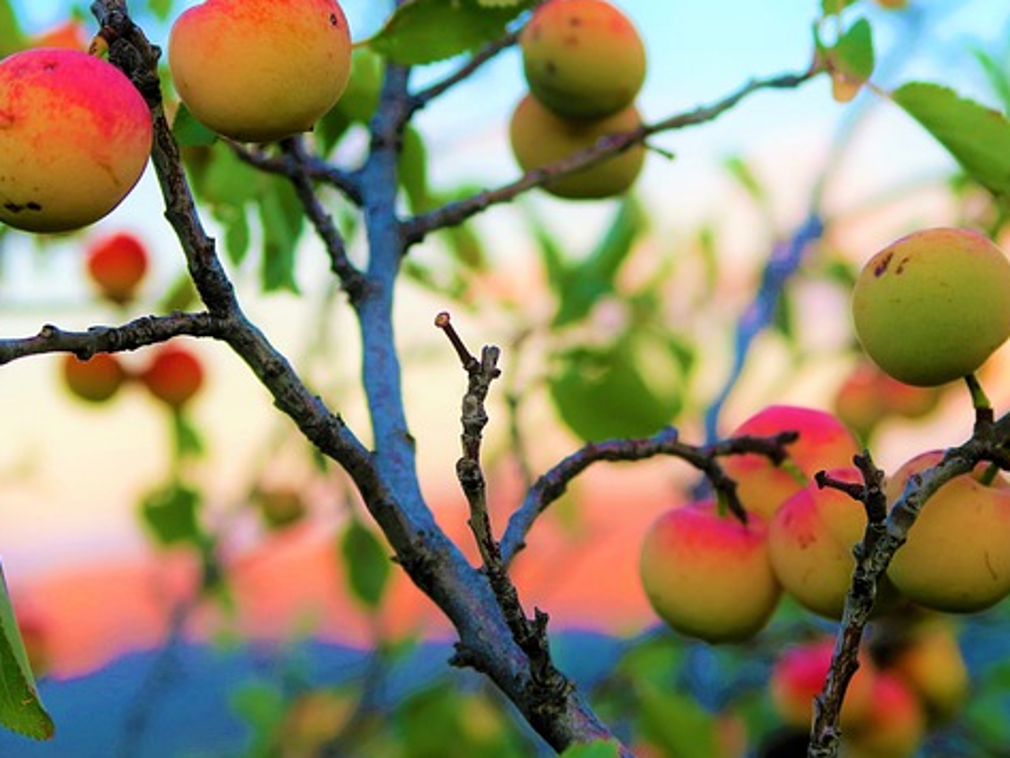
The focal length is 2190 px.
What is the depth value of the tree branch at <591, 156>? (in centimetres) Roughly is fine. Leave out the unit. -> 51
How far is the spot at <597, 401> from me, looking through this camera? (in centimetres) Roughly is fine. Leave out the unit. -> 53
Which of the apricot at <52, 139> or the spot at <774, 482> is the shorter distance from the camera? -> apricot at <52, 139>
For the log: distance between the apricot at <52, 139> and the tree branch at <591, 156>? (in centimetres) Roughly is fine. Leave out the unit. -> 18
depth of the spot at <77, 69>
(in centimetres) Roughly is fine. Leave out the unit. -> 37
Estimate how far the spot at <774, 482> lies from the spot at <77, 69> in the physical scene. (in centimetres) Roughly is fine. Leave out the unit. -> 19
